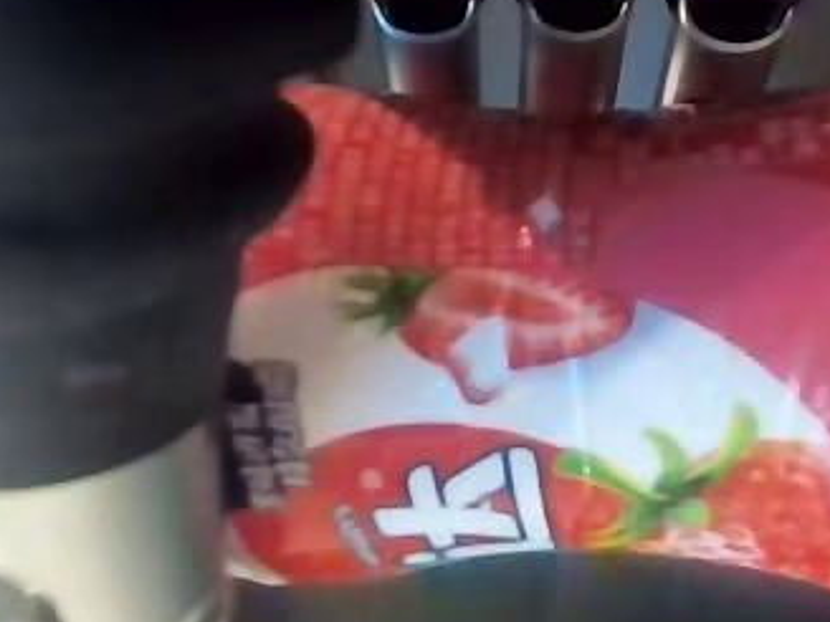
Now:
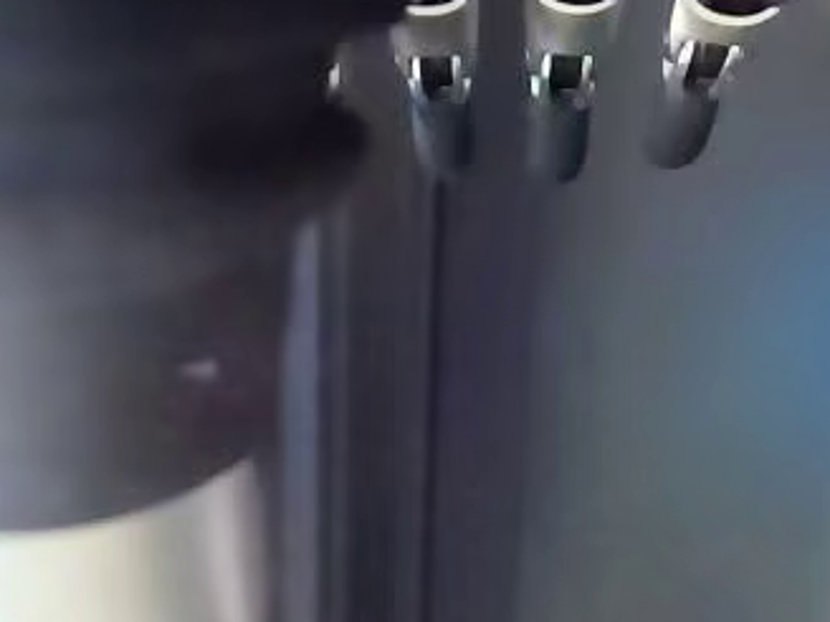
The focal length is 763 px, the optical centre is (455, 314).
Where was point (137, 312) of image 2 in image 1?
on the gripper
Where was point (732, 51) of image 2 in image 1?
on the gripper
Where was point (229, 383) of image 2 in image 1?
on the gripper
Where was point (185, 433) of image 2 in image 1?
on the gripper
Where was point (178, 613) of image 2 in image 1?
on the gripper
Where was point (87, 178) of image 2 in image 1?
on the gripper
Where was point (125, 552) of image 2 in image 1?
on the gripper
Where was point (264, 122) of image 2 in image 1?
on the gripper
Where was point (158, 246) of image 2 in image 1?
on the gripper
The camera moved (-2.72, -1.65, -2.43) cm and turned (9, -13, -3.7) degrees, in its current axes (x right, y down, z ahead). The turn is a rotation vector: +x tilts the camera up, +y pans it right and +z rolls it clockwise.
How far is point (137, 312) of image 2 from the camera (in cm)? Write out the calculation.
Same point in image 1: it moves with the camera, so can't triangulate
Depth ≈ 5.6 cm
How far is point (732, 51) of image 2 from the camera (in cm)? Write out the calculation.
Same point in image 1: it moves with the camera, so can't triangulate
Depth ≈ 13.6 cm
